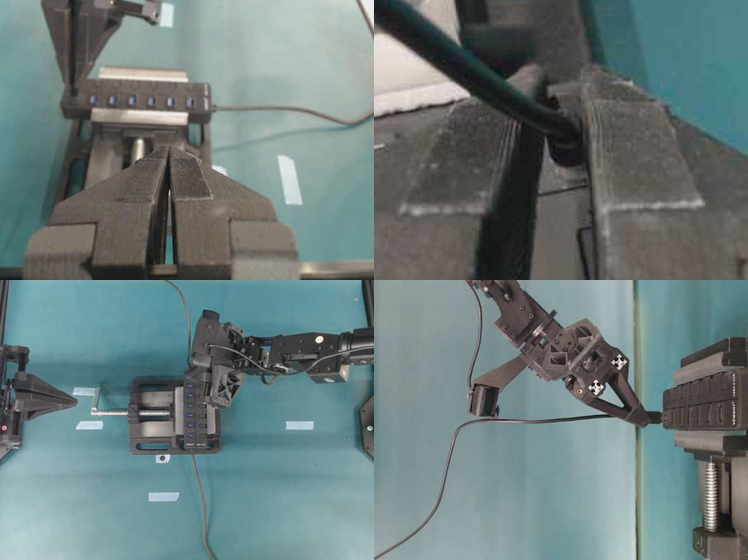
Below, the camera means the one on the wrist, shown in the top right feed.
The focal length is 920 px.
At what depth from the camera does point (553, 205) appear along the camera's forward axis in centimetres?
19.4

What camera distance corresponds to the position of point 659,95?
9.75 inches

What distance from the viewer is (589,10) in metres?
0.248

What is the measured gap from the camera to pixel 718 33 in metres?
0.250

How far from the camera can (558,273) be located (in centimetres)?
19.0

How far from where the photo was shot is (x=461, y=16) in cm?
22.4

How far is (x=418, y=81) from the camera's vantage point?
0.629 feet

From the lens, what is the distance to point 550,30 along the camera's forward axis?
23.9 centimetres
